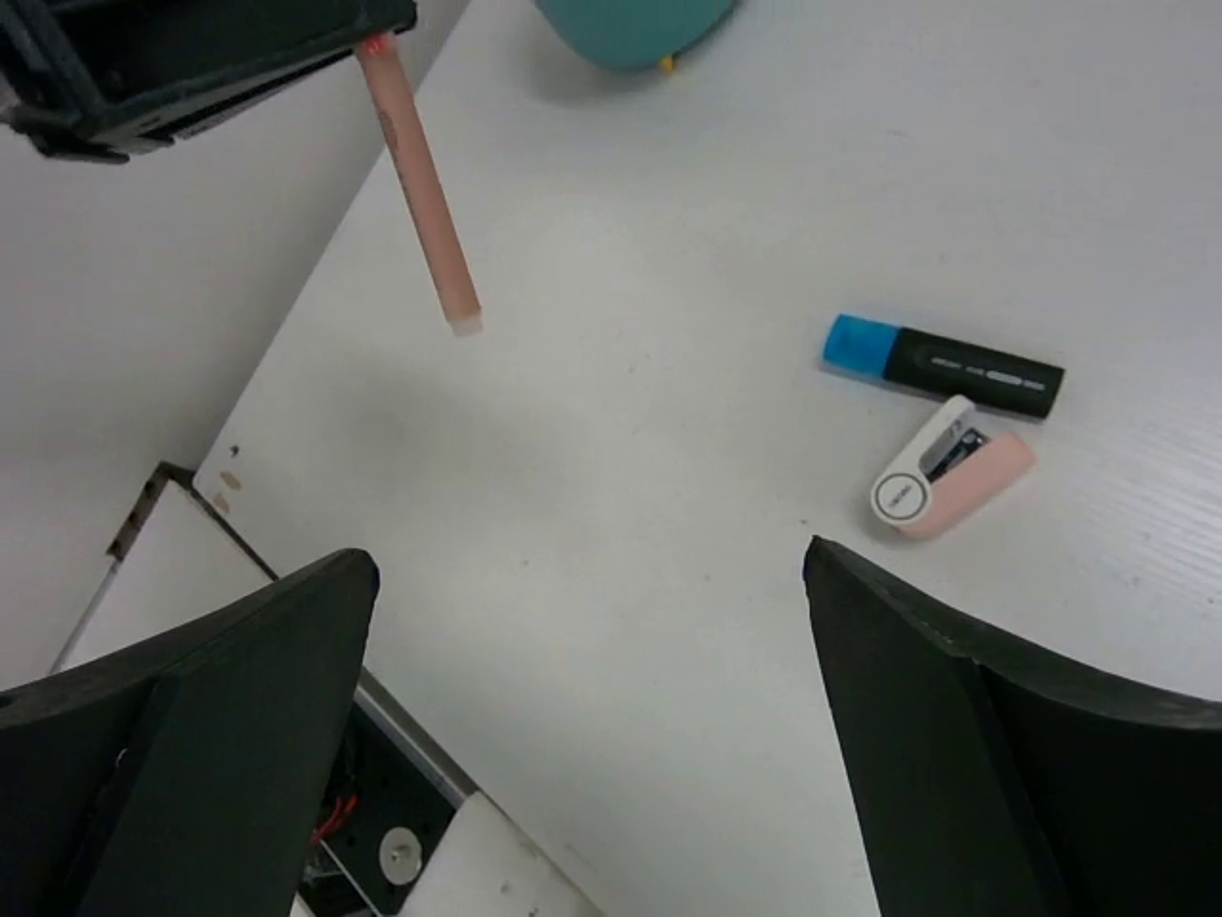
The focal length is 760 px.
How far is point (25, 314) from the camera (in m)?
0.512
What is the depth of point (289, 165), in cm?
59.6
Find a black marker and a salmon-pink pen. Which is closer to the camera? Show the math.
Black marker: at (936, 363), depth: about 34.4 cm
Salmon-pink pen: at (379, 56), depth: about 19.7 cm
Depths: 19.7 < 34.4
Answer: salmon-pink pen
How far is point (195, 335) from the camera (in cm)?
60.2
